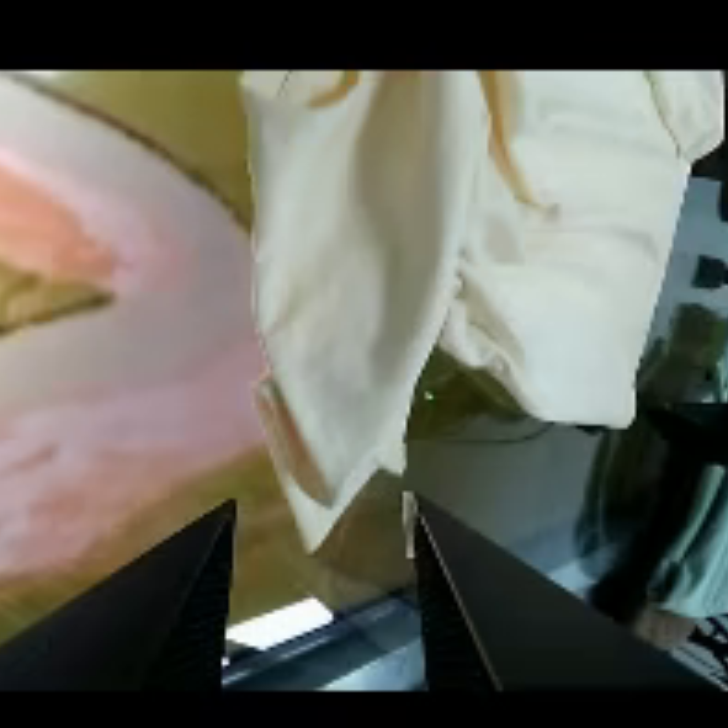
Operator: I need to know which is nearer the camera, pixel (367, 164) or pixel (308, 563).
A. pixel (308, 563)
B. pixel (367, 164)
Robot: B
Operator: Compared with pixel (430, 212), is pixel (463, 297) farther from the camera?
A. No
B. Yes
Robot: B
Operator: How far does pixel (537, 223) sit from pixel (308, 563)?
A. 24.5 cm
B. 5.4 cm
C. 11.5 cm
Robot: A
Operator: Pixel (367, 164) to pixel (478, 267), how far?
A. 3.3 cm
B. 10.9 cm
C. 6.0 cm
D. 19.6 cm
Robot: B
